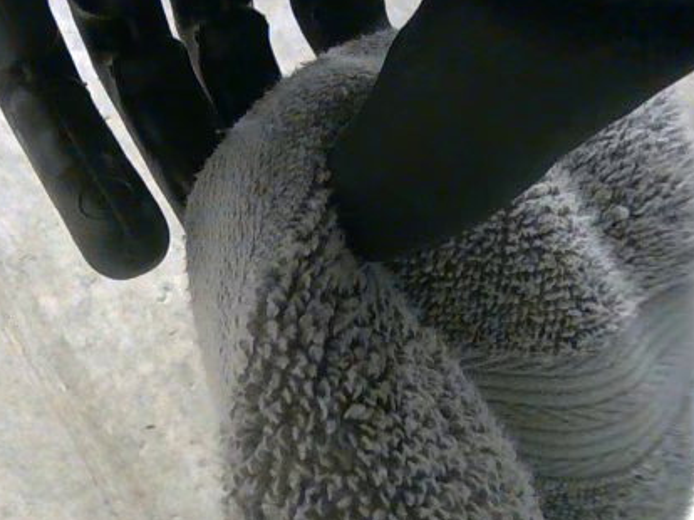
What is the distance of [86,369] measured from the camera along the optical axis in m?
0.79

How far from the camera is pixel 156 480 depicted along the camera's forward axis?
0.78 m

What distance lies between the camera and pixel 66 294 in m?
0.81

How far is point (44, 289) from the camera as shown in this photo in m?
0.80

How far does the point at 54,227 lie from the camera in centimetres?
83.6

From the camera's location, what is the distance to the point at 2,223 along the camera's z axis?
805 millimetres

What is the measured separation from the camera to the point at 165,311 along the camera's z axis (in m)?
0.86

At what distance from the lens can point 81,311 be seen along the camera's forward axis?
0.81 metres

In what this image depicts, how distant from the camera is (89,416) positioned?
2.533 ft
